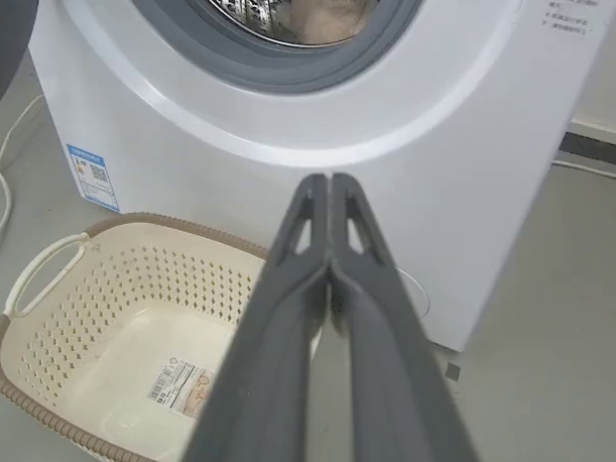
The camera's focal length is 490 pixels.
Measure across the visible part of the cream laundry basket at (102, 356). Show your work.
Real span ≈ 25.0 cm
Edges: (67, 438), (162, 217)
Apparent span = √((162 − 67)² + (438 − 217)²) = 241 px
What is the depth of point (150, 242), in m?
0.610
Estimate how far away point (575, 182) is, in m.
0.917
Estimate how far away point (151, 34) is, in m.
0.545
